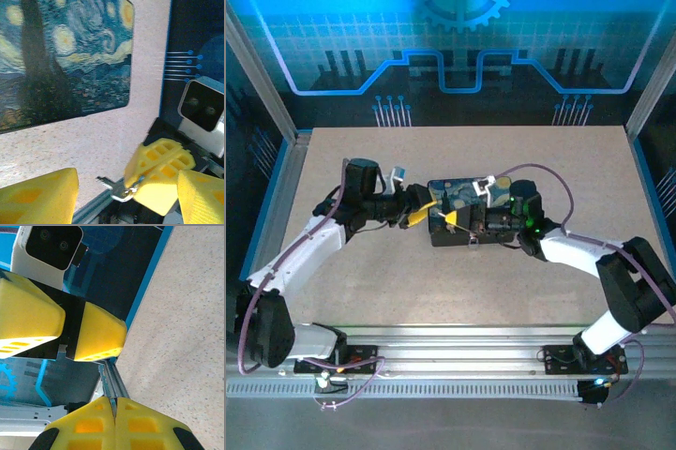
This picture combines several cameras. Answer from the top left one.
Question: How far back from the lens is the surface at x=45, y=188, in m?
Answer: Maybe 0.071 m.

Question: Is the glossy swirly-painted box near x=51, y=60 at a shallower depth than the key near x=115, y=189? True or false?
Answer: False.

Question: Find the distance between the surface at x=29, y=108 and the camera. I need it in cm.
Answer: The surface at x=29, y=108 sits about 17.8 cm away.

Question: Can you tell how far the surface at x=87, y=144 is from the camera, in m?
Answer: About 0.393 m from the camera.

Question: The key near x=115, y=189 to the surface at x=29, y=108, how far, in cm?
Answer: Close to 11.0 cm.

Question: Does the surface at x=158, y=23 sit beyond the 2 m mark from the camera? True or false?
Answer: False.

